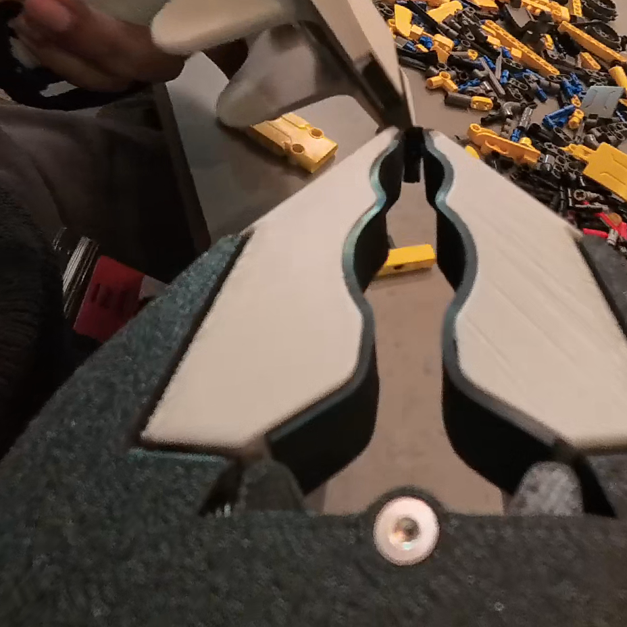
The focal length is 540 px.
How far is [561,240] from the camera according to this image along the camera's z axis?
0.291 feet

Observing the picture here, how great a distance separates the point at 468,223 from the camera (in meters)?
0.095

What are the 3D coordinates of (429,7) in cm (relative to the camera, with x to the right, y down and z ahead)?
(8.6, -23.5, 37.4)

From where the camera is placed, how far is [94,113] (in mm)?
302

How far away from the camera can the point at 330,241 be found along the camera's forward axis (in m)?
0.096

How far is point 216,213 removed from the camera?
0.239 meters

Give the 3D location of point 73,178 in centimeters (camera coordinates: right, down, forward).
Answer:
(-11.2, -6.7, 27.8)

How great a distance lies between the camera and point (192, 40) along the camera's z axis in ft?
0.498

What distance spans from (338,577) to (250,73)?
0.175 metres

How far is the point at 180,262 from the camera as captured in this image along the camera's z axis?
289mm

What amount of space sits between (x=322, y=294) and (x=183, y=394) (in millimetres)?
23

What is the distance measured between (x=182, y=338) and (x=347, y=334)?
0.077 feet

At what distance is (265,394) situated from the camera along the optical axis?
7.6cm

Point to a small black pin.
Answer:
(412, 163)
